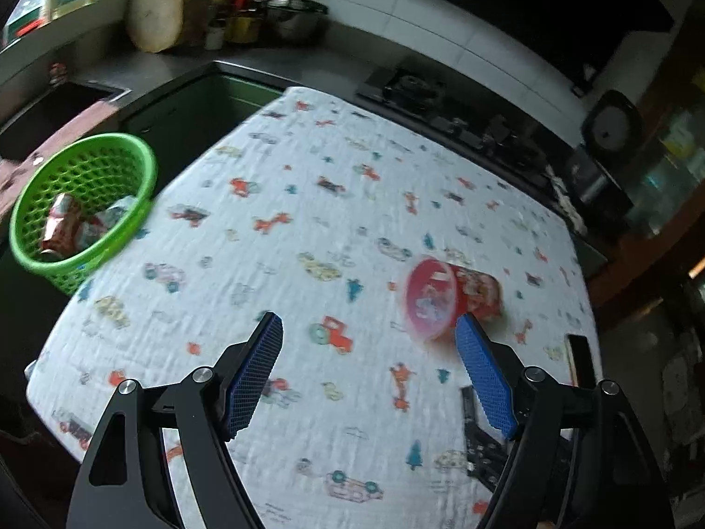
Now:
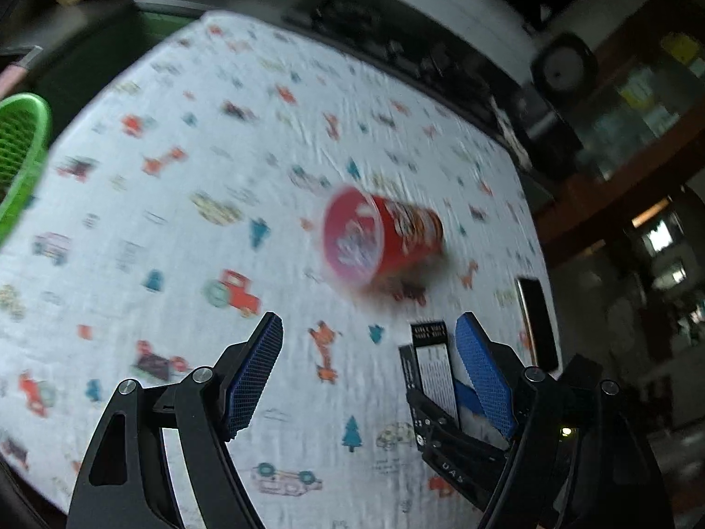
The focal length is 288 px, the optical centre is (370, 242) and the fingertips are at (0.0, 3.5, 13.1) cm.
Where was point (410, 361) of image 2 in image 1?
[469, 399]
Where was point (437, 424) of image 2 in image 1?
[487, 449]
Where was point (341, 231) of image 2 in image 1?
[419, 292]
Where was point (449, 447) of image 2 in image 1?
[495, 464]
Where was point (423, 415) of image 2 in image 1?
[476, 443]
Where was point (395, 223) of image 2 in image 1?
[463, 286]
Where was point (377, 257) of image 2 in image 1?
[448, 313]
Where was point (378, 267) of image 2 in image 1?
[449, 322]
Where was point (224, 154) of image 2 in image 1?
[322, 222]
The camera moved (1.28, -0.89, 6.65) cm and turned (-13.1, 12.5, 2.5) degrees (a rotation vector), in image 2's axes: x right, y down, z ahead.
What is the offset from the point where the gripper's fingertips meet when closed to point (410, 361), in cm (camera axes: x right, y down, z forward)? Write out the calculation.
In image 1: (469, 399)
Lens distortion: too large to triangulate
Depth ≈ 24.6 cm
Right of the camera ≈ 3.6 cm
Down from the camera ≈ 10.9 cm
From the fingertips = (right, down, depth) - fingertips = (3.6, 10.9, 24.6) - (0.0, 3.5, 13.1) = (3.6, 7.4, 11.5) cm
Between the fingers? no
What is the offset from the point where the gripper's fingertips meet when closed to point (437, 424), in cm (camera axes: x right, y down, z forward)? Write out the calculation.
In image 1: (487, 449)
Lens distortion: too large to triangulate
Depth ≈ 18.6 cm
Right of the camera ≈ 5.2 cm
Down from the camera ≈ 14.2 cm
From the fingertips = (right, down, depth) - fingertips = (5.2, 14.2, 18.6) - (0.0, 3.5, 13.1) = (5.2, 10.7, 5.5) cm
Between the fingers? no
